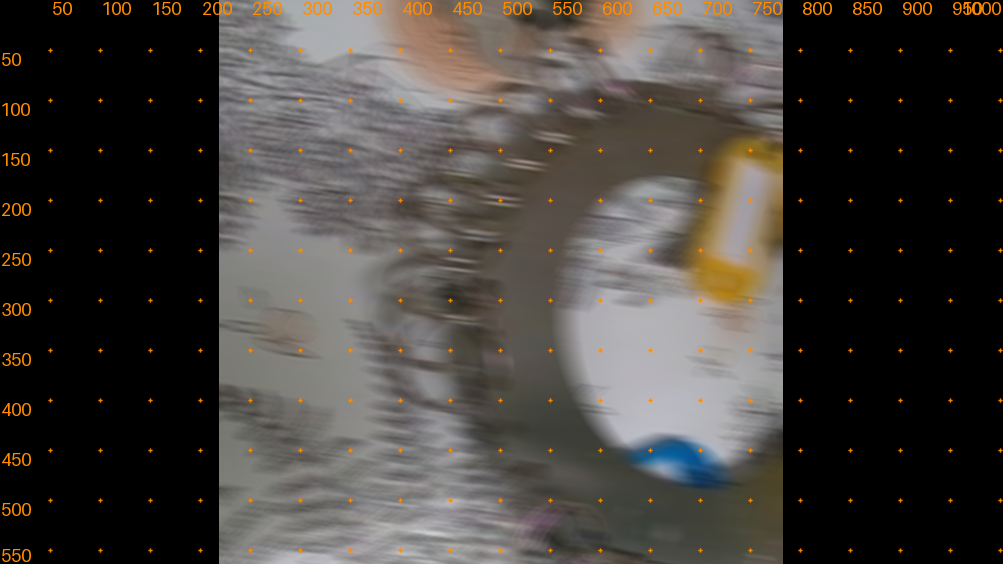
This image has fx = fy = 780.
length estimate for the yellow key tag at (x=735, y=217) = 5.1 cm.
